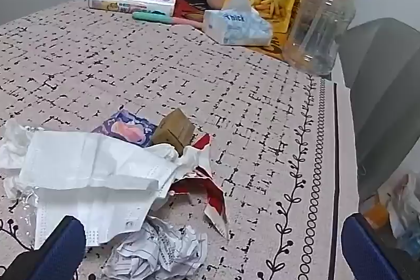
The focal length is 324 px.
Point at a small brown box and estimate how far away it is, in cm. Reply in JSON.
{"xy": [173, 131], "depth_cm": 33.5}
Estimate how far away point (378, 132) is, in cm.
85.3
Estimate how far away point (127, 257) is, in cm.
20.1
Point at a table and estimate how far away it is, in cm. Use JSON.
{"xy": [107, 65], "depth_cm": 48.4}
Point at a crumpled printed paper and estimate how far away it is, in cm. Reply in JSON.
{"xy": [160, 254], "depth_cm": 20.8}
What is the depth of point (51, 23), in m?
0.578
